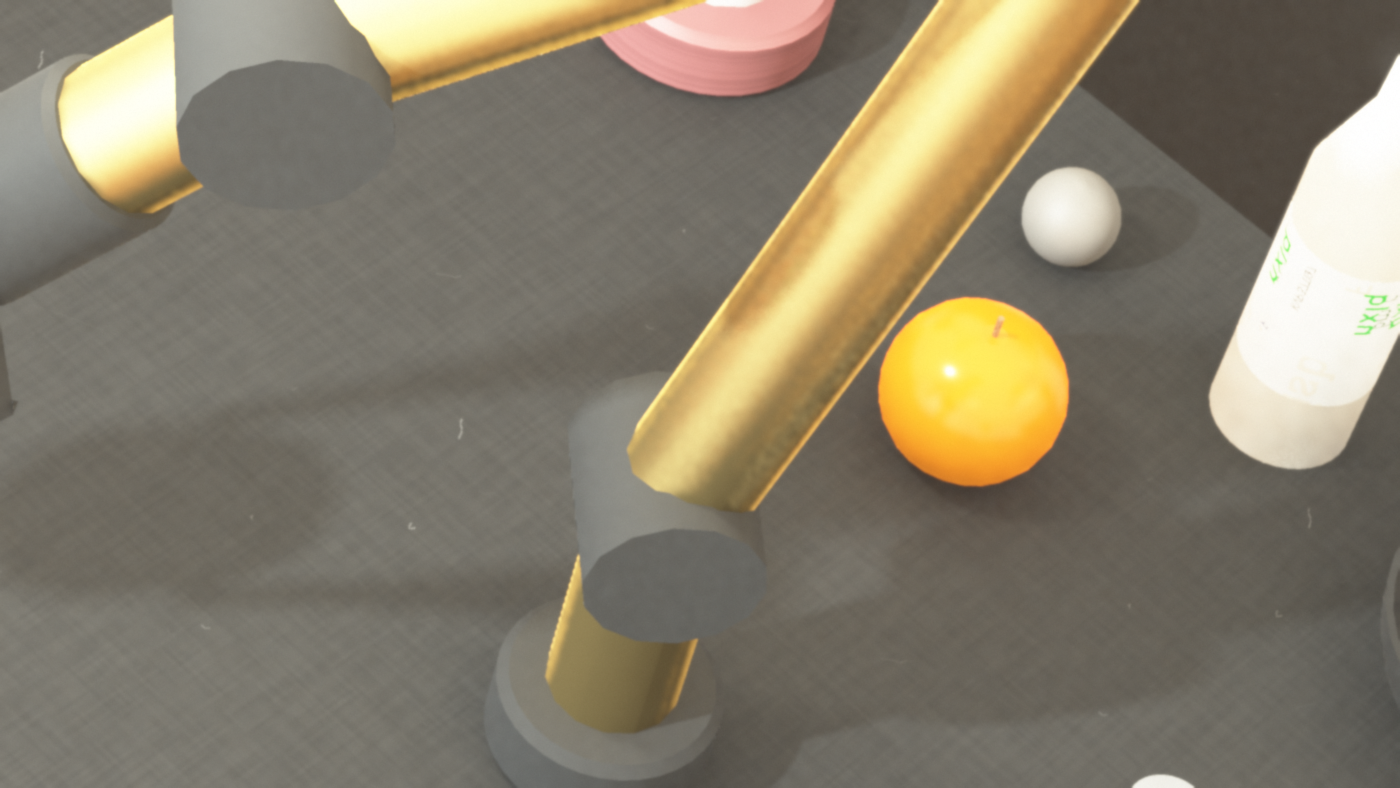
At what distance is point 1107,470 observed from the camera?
192.7 centimetres

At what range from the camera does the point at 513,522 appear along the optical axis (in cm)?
184.7

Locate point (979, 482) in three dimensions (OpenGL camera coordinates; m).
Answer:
(0.110, -0.035, -1.883)

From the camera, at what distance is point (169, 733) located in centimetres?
175.0

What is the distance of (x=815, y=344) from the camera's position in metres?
1.59

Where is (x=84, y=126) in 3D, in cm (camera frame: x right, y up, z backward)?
(-18.7, 8.1, -145.2)

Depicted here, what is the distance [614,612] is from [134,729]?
0.20 m

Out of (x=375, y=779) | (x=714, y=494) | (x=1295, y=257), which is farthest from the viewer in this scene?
(x=1295, y=257)

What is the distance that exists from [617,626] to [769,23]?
15.96 inches

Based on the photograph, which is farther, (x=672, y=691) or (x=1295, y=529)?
(x=1295, y=529)

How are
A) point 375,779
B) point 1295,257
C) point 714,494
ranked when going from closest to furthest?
point 714,494 → point 375,779 → point 1295,257

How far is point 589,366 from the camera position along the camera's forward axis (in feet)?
6.26

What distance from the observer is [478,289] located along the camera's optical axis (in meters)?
1.92

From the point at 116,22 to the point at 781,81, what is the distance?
280mm

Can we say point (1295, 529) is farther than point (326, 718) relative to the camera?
Yes

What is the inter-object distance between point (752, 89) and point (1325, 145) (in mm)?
273

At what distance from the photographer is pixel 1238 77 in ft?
8.27

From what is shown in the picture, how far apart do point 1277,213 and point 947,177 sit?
41.05 inches

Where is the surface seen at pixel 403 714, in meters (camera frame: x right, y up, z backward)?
(-0.110, -0.119, -1.777)

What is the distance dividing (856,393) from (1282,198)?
2.196 feet

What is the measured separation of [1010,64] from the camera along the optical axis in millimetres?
1495

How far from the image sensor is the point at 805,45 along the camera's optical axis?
201.7cm
